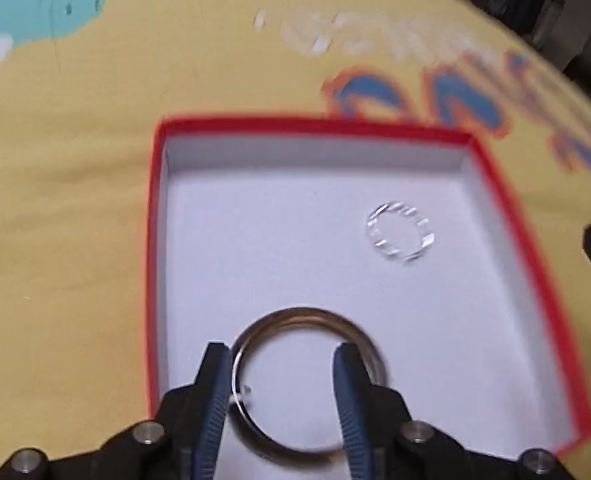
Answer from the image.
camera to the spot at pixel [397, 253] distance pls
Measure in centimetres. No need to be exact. 23 centimetres.
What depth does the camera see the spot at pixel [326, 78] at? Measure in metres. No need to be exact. 0.32 metres.
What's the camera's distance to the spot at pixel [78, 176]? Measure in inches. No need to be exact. 9 inches.
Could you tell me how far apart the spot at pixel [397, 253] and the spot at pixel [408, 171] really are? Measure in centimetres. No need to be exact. 7 centimetres.
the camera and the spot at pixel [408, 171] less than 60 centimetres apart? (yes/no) Yes.
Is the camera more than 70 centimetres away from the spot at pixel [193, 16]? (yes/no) No.
